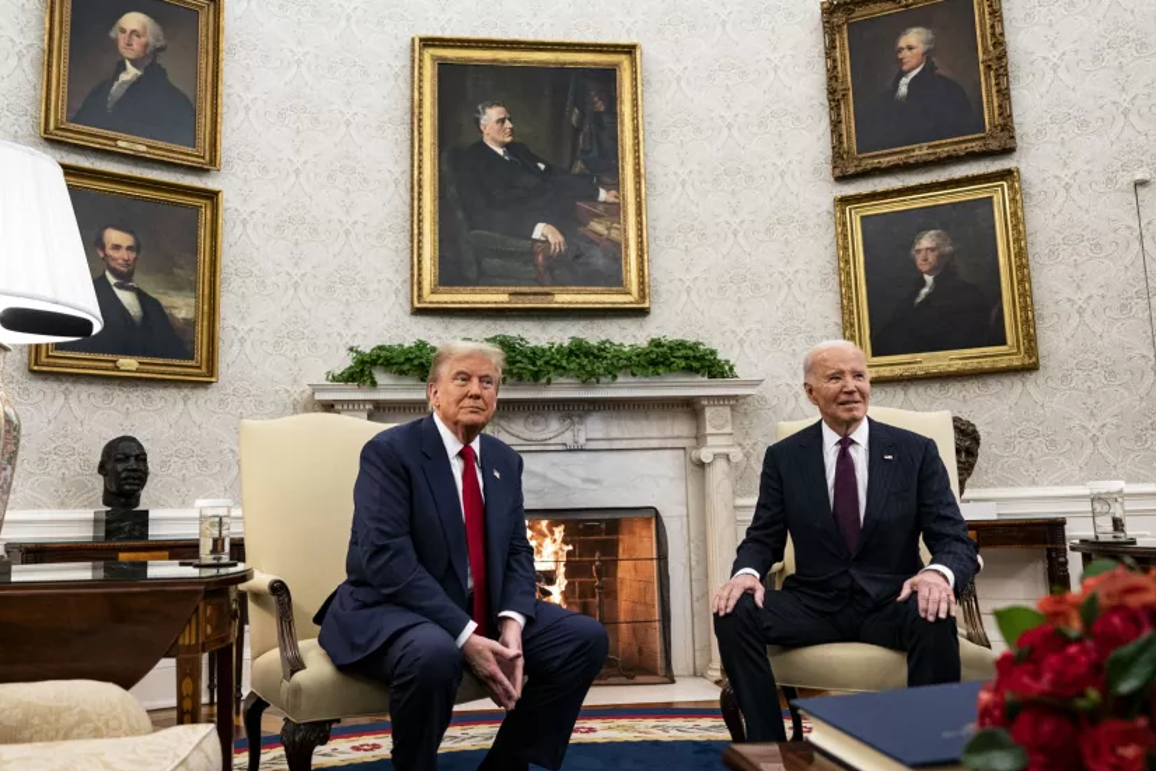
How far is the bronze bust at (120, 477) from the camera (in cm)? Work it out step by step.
Opposite edges: (124, 435), (124, 510)
Physical size ≈ 37.7 cm
Apparent size = 510 − 435 = 75 px
Focal length ≈ 860 px
Distance = focal length × physical size / apparent size = 860 × 37.7 / 75 = 432.3 cm
